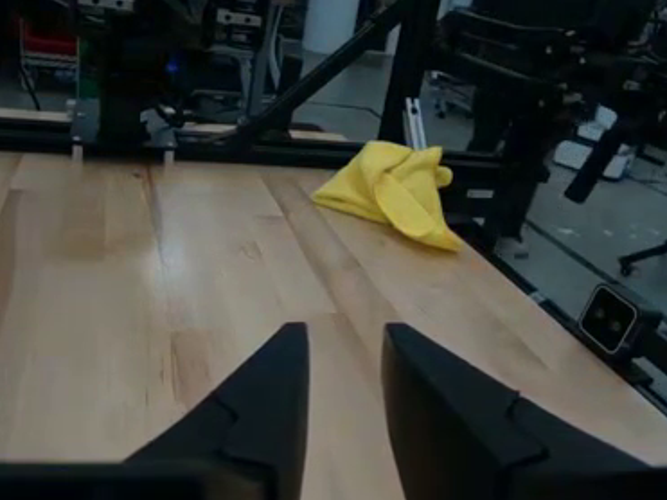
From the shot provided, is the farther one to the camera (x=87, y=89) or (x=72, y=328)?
(x=87, y=89)

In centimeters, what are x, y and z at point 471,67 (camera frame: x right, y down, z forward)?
(20.0, -26.5, 85.7)

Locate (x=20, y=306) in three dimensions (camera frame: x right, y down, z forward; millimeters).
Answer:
(-223, 40, 401)

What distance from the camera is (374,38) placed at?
752 millimetres

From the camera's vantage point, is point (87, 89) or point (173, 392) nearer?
point (173, 392)

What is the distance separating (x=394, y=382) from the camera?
9.7 cm

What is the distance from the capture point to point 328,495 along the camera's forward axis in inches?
12.08

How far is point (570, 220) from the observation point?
3.224 m

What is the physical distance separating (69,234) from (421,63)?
49.3 centimetres

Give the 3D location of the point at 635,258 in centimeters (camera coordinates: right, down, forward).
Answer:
(142.5, 3.9, 282.0)

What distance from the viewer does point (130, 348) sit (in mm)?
383

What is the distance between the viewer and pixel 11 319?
0.386 m

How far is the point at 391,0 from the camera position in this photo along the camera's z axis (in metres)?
0.742

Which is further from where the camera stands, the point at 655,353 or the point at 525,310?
the point at 525,310

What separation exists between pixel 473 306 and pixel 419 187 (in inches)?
7.40

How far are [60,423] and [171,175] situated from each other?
0.422 m

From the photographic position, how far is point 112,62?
2.143 feet

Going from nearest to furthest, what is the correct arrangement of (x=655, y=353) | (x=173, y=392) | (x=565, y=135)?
(x=173, y=392) → (x=655, y=353) → (x=565, y=135)

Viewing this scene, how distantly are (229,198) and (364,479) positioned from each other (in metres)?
0.406

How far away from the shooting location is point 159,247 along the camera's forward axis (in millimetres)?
522

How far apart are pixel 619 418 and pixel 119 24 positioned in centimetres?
55.0

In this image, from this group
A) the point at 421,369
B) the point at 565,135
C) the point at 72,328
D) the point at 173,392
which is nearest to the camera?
the point at 421,369

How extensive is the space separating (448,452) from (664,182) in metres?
4.694
